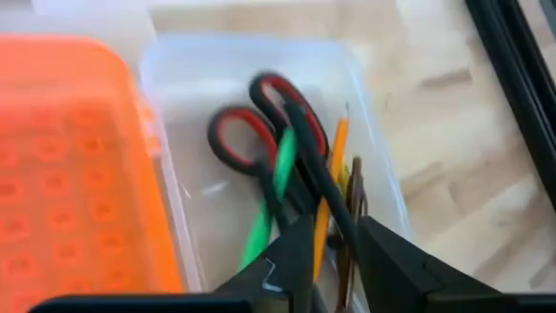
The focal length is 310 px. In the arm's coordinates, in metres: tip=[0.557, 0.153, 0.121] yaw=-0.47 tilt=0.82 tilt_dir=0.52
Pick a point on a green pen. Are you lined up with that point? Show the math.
Green pen: pixel (259, 234)
Spot straight below the gripper: (234, 249)
Gap right in the image: about 0.009 m
Gap up in the image: about 0.008 m
Image right, in the arm's axes = (cos(yaw), sin(yaw)) = (cos(-0.47), sin(-0.47)) = (0.892, -0.453)
Image up, in the arm's axes = (-sin(yaw), cos(yaw)) = (0.453, 0.892)
Move = gap right * image right + gap up * image up = 0.009 * (0.892, -0.453) + 0.008 * (0.453, 0.892) = (0.012, 0.003) m
Goal = tip + move = (0.557, 0.153) + (0.012, 0.003) = (0.569, 0.156) m
Length of the move = sqrt(0.012^2 + 0.003^2) = 0.012 m
Lined up (within 0.02 m)? 0.012 < 0.02, so yes
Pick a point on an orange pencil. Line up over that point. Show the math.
Orange pencil: pixel (322, 215)
Spot straight below the gripper: (234, 249)
Gap right in the image: about 0.046 m
Gap up in the image: about 0.021 m
Image right, in the arm's axes = (cos(yaw), sin(yaw)) = (cos(-0.47), sin(-0.47)) = (0.892, -0.453)
Image up, in the arm's axes = (-sin(yaw), cos(yaw)) = (0.453, 0.892)
Move = gap right * image right + gap up * image up = 0.046 * (0.892, -0.453) + 0.021 * (0.453, 0.892) = (0.051, -0.002) m
Goal = tip + move = (0.557, 0.153) + (0.051, -0.002) = (0.608, 0.151) m
Length of the move = sqrt(0.051^2 + (-0.002)^2) = 0.051 m
Lined up before moving (within 0.02 m)? 0.051 >= 0.02, so no
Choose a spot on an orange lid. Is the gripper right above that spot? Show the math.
Orange lid: pixel (88, 244)
Spot straight below the gripper: (234, 249)
Gap right in the image: about -0.082 m
Gap up in the image: about -0.001 m
Image right, in the arm's axes = (cos(yaw), sin(yaw)) = (cos(-0.47), sin(-0.47)) = (0.892, -0.453)
Image up, in the arm's axes = (-sin(yaw), cos(yaw)) = (0.453, 0.892)
Move = gap right * image right + gap up * image up = -0.082 * (0.892, -0.453) + (-0.001) * (0.453, 0.892) = (-0.074, 0.036) m
Goal = tip + move = (0.557, 0.153) + (-0.074, 0.036) = (0.483, 0.189) m
Length of the move = sqrt((-0.074)^2 + 0.036^2) = 0.082 m
Lined up (within 0.02 m)? 0.082 >= 0.02, so no
